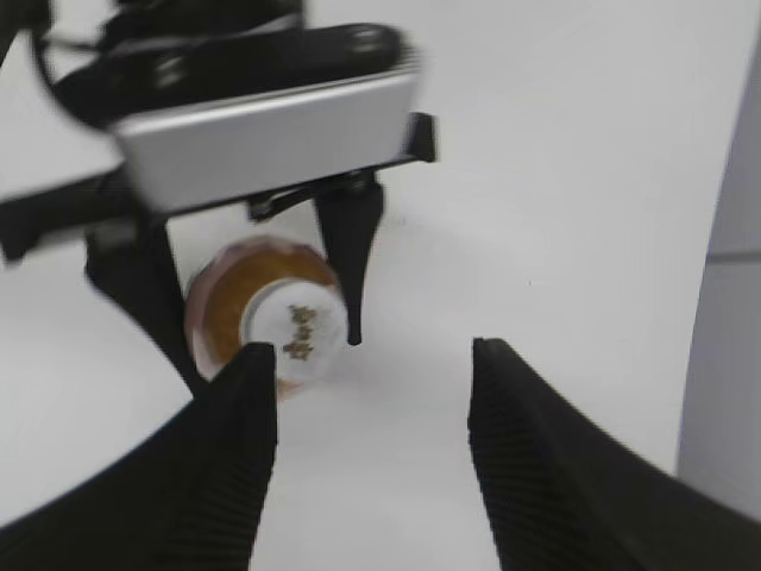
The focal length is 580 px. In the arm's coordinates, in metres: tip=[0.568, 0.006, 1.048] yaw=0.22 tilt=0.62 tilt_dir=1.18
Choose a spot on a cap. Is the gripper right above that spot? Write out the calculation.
Cap: at (299, 332)
Going straight down, the gripper lands at: (297, 361)
Error right in the picture ≈ 0.001 m
Error up in the picture ≈ 0.009 m
Picture right, in the arm's axes = (cos(yaw), sin(yaw)) = (cos(0.22), sin(0.22)) = (0.976, 0.218)
Picture up, in the arm's axes = (-sin(yaw), cos(yaw)) = (-0.218, 0.976)
Move = error right × picture right + error up × picture up = 0.001 × (0.976, 0.218) + 0.009 × (-0.218, 0.976) = (-0.001, 0.009) m
New position = tip + move = (0.568, 0.006) + (-0.001, 0.009) = (0.567, 0.015) m
Distance to move = √((-0.001)² + 0.009²) = 0.009 m
Lined up (within 0.02 m)? 0.009 < 0.02, so yes
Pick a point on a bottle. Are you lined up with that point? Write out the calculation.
Bottle: at (232, 299)
Going straight down, the gripper lands at: (297, 361)
Error right in the picture ≈ -0.012 m
Error up in the picture ≈ 0.020 m
Picture right, in the arm's axes = (cos(yaw), sin(yaw)) = (cos(0.22), sin(0.22)) = (0.976, 0.218)
Picture up, in the arm's axes = (-sin(yaw), cos(yaw)) = (-0.218, 0.976)
Move = error right × picture right + error up × picture up = -0.012 × (0.976, 0.218) + 0.020 × (-0.218, 0.976) = (-0.016, 0.017) m
New position = tip + move = (0.568, 0.006) + (-0.016, 0.017) = (0.552, 0.023) m
Distance to move = √((-0.016)² + 0.017²) = 0.023 m
Lined up (within 0.02 m)? 0.023 ≥ 0.02, so no
